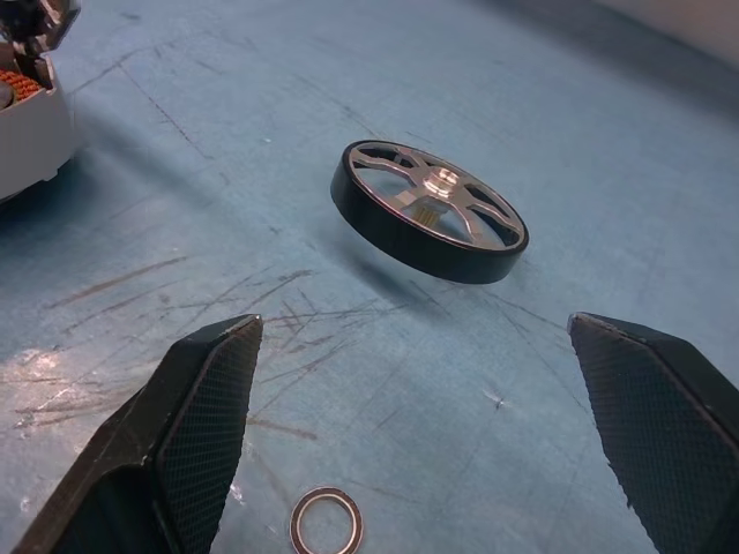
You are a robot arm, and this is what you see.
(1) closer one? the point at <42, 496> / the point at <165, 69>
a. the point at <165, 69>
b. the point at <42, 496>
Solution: b
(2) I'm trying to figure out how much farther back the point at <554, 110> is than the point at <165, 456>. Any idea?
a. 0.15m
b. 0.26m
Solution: b
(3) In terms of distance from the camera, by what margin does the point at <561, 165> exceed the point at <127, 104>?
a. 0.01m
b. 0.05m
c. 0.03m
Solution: b
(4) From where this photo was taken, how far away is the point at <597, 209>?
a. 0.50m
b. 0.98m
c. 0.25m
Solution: c
